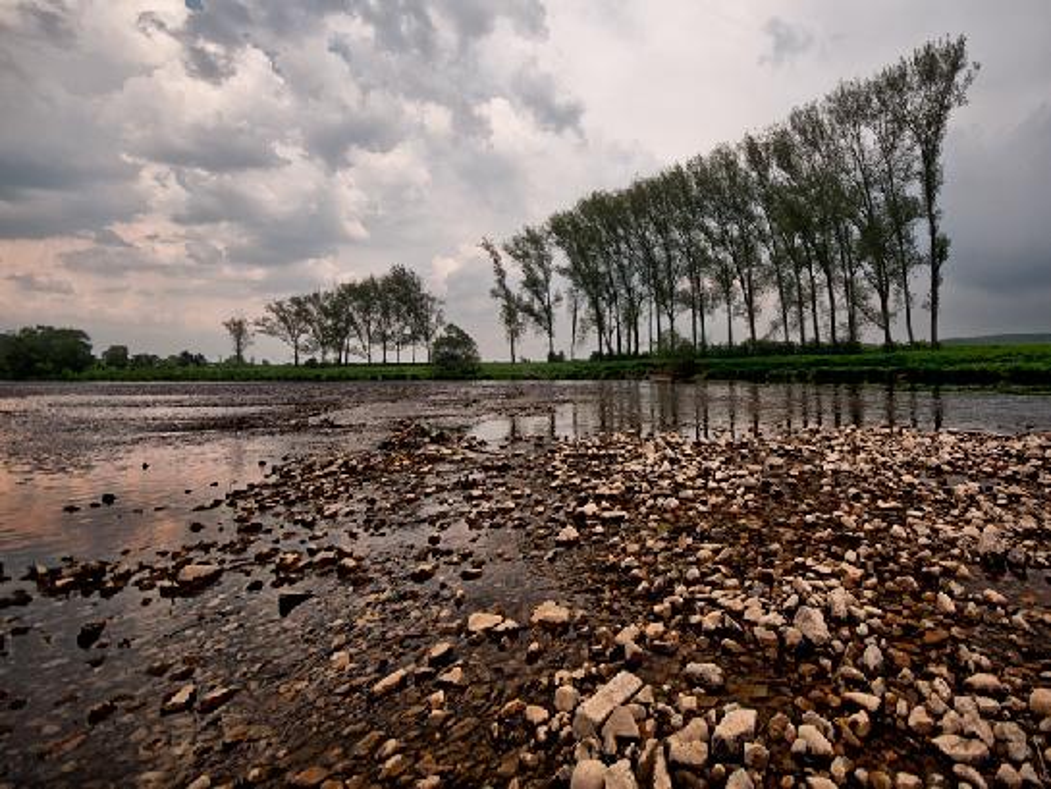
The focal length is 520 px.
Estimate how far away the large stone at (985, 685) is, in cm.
419.3
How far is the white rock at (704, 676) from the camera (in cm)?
448.4
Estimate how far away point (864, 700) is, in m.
4.062
